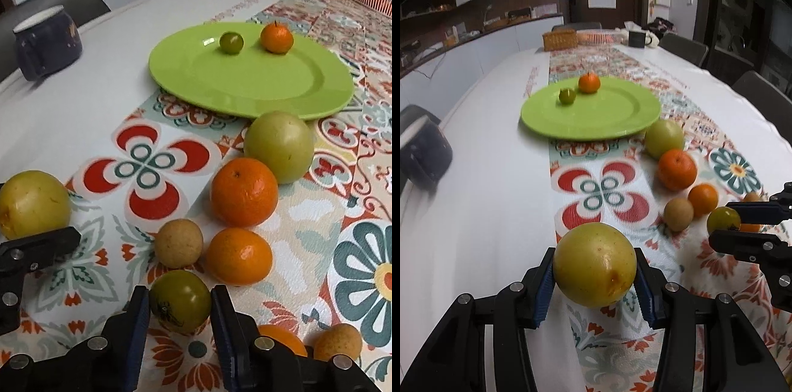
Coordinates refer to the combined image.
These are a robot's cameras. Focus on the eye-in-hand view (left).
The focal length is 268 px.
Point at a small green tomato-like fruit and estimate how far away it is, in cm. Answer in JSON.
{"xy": [180, 301], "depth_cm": 10.8}
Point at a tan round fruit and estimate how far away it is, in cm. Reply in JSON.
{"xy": [178, 243], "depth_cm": 14.2}
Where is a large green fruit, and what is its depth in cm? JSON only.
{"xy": [279, 146], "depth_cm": 15.1}
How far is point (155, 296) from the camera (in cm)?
11.4
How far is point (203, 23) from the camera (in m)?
0.338
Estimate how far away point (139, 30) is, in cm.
34.4
